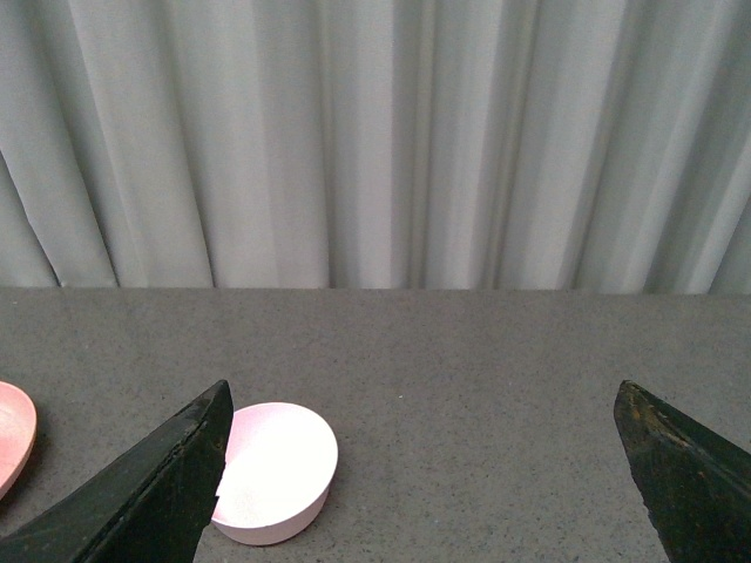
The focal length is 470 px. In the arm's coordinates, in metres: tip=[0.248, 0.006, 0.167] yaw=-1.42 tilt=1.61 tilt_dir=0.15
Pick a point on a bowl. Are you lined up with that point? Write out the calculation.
Bowl: at (276, 469)
Spot straight below the gripper: below the image
Offset right in the image ≈ -0.106 m
Offset up in the image ≈ 0.225 m
Image right, in the arm's axes = (cos(yaw), sin(yaw)) = (cos(-1.42), sin(-1.42)) = (0.150, -0.989)
Image up, in the arm's axes = (-sin(yaw), cos(yaw)) = (0.989, 0.150)
Move = offset right × image right + offset up × image up = -0.106 × (0.150, -0.989) + 0.225 × (0.989, 0.150) = (0.207, 0.139) m
New position = tip + move = (0.248, 0.006) + (0.207, 0.139) = (0.455, 0.145) m
Length of the move = √(0.207² + 0.139²) = 0.249 m
Lined up (within 0.02 m)? 0.249 ≥ 0.02, so no
